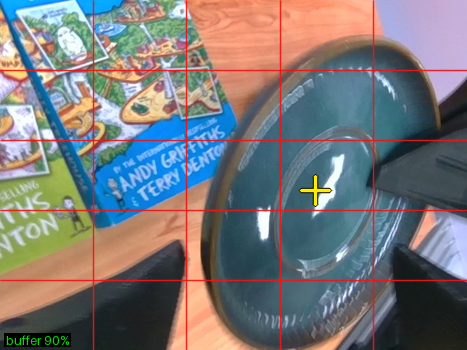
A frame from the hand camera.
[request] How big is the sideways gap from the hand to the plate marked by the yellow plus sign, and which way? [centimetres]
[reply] right 1
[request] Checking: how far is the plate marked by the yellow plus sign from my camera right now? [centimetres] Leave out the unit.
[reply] 17
